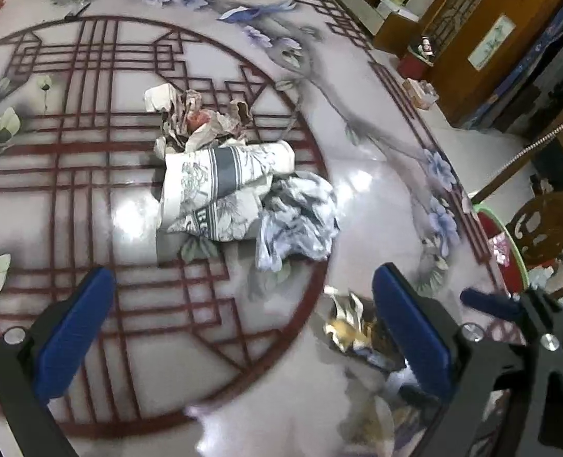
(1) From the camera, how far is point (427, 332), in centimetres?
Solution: 8.1 centimetres
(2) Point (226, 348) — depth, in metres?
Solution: 0.201 metres
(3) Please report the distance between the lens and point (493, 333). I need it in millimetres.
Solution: 306 millimetres
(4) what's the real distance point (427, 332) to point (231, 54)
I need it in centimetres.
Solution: 35.6 centimetres
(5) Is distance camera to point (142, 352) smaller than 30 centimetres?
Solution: yes
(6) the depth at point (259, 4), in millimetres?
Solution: 420 millimetres
